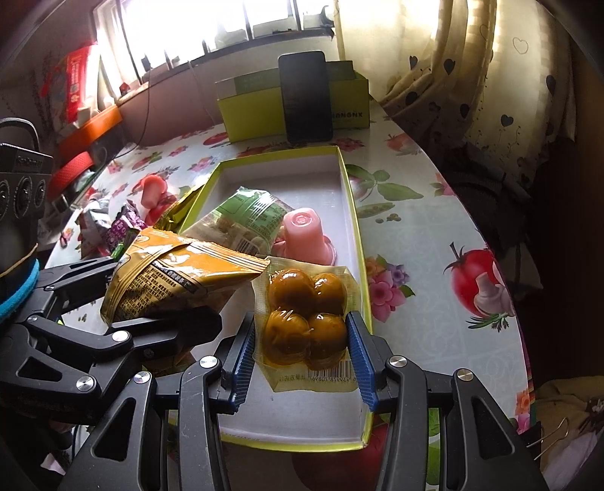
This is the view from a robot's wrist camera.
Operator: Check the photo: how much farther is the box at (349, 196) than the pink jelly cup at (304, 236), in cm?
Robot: 2.9 cm
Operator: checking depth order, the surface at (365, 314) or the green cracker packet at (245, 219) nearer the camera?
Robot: The surface at (365, 314)
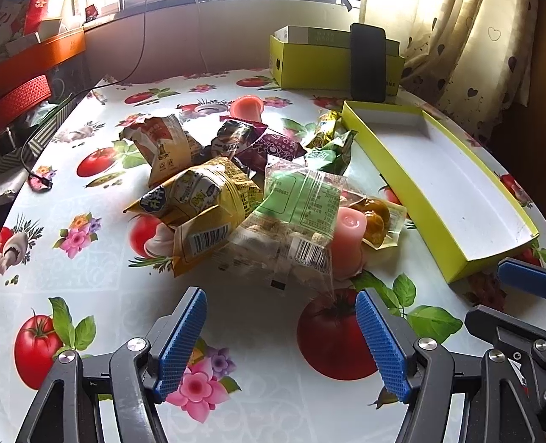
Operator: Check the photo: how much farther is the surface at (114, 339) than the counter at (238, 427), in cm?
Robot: 3.0 cm
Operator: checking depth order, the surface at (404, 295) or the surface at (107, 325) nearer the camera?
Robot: The surface at (107, 325)
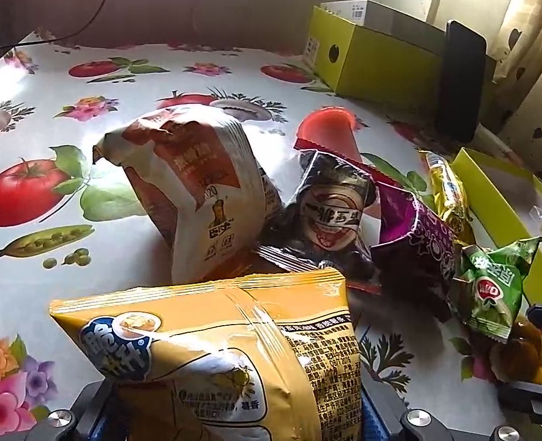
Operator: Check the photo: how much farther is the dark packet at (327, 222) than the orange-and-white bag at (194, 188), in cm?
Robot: 4.9 cm
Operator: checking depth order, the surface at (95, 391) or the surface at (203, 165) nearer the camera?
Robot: The surface at (95, 391)
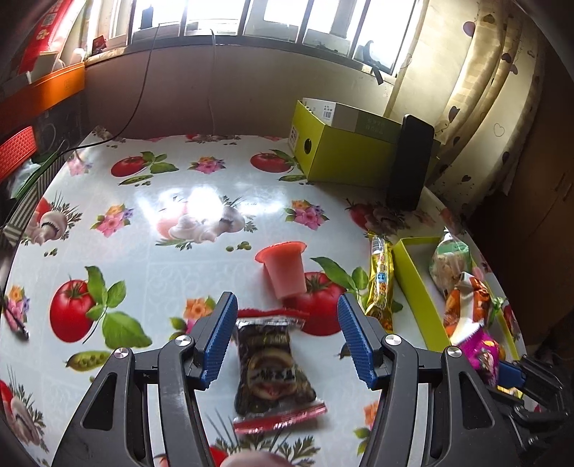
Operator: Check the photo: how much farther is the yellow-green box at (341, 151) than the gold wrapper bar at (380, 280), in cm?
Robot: 10.0 cm
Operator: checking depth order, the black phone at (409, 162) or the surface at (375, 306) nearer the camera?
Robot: The surface at (375, 306)
